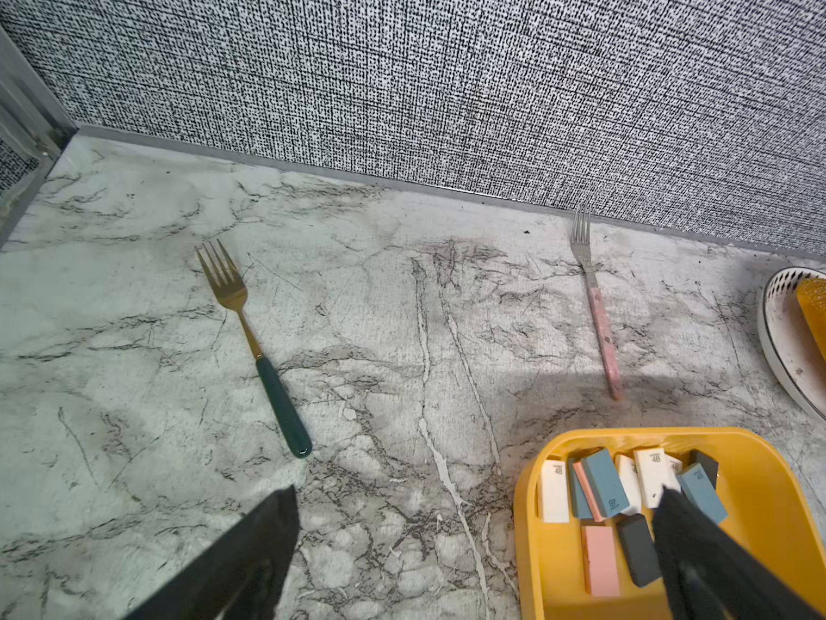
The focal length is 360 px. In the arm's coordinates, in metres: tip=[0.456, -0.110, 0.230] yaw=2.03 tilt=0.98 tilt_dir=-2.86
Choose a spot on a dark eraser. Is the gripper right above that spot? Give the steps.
Dark eraser: pixel (632, 528)
Where the gripper would land: (396, 507)
Gap right in the image ≈ 0.034 m
Gap up in the image ≈ -0.005 m
Image right, in the arm's axes = (cos(yaw), sin(yaw)) = (cos(2.03), sin(2.03)) = (-0.443, 0.896)
Image up, in the arm's axes = (-sin(yaw), cos(yaw)) = (-0.896, -0.443)
Move = gap right × image right + gap up × image up = 0.034 × (-0.443, 0.896) + (-0.005) × (-0.896, -0.443) = (-0.011, 0.033) m
New position = tip + move = (0.456, -0.110) + (-0.011, 0.033) = (0.445, -0.077) m
Length of the move = √((-0.011)² + 0.033²) = 0.035 m
Lined up (within 0.02 m)? 0.035 ≥ 0.02, so no
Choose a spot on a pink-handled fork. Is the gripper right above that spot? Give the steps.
Pink-handled fork: pixel (581, 226)
Where the gripper would land: (396, 507)
Gap right in the image ≈ 0.197 m
Gap up in the image ≈ 0.281 m
Image right, in the arm's axes = (cos(yaw), sin(yaw)) = (cos(2.03), sin(2.03)) = (-0.443, 0.896)
Image up, in the arm's axes = (-sin(yaw), cos(yaw)) = (-0.896, -0.443)
Move = gap right × image right + gap up × image up = 0.197 × (-0.443, 0.896) + 0.281 × (-0.896, -0.443) = (-0.339, 0.052) m
New position = tip + move = (0.456, -0.110) + (-0.339, 0.052) = (0.117, -0.058) m
Length of the move = √((-0.339)² + 0.052²) = 0.343 m
Lined up (within 0.02 m)? 0.343 ≥ 0.02, so no
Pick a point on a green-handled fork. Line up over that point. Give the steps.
Green-handled fork: pixel (222, 274)
Where the gripper would land: (396, 507)
Gap right in the image ≈ -0.166 m
Gap up in the image ≈ 0.168 m
Image right, in the arm's axes = (cos(yaw), sin(yaw)) = (cos(2.03), sin(2.03)) = (-0.443, 0.896)
Image up, in the arm's axes = (-sin(yaw), cos(yaw)) = (-0.896, -0.443)
Move = gap right × image right + gap up × image up = -0.166 × (-0.443, 0.896) + 0.168 × (-0.896, -0.443) = (-0.077, -0.223) m
New position = tip + move = (0.456, -0.110) + (-0.077, -0.223) = (0.379, -0.333) m
Length of the move = √((-0.077)² + (-0.223)²) = 0.236 m
Lined up already (within 0.02 m)? 0.236 ≥ 0.02, so no
